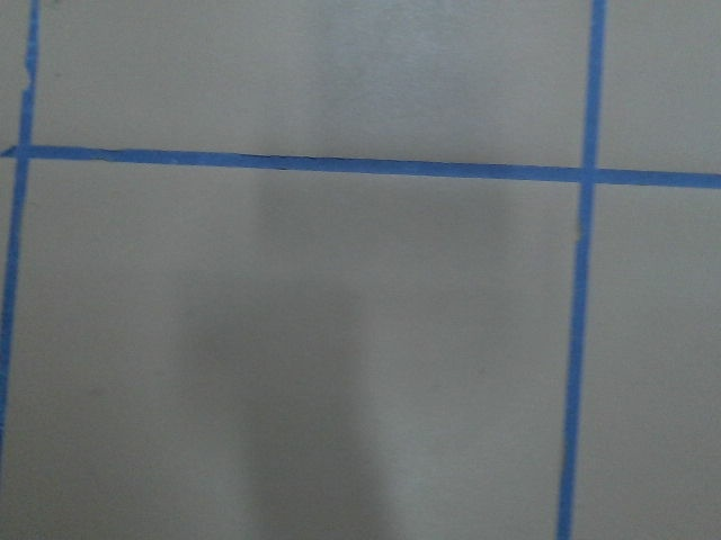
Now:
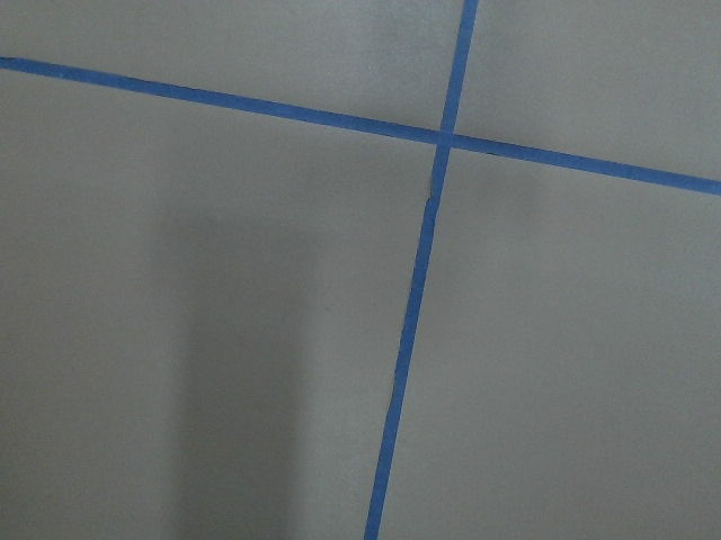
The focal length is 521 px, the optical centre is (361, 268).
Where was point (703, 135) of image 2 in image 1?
out of view
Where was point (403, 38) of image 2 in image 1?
[530, 76]
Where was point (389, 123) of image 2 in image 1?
[525, 166]
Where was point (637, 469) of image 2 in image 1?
out of view
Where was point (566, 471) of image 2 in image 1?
out of view
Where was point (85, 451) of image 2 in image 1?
out of view
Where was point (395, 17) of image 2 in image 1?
[519, 55]
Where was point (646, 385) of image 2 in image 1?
out of view
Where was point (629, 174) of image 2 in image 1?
out of view
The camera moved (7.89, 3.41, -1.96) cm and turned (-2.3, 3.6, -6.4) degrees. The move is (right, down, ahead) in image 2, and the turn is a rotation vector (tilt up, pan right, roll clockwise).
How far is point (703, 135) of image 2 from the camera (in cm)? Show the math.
Match in image 1: out of view, so can't triangulate
Depth by eye ≈ 38.5 cm
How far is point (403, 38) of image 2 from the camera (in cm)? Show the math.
Match in image 1: (530, 76)
Lens distortion: small
Without the rotation = (530, 76) rotated by (2.3, -3.6, 6.4) degrees = (518, 74)
Disparity in x = 518 − 403 = 115 px
Pixels from centre = 518 − 361 = 157 px
Depth = (focal length × move right − pixels from centre × move ahead) ÷ disparity = (521 × 7.89 − 157 × (-1.96)) ÷ 115 = (4110.69 − (-307.72)) ÷ 115 = 4418.41 ÷ 115 = 38.4 cm
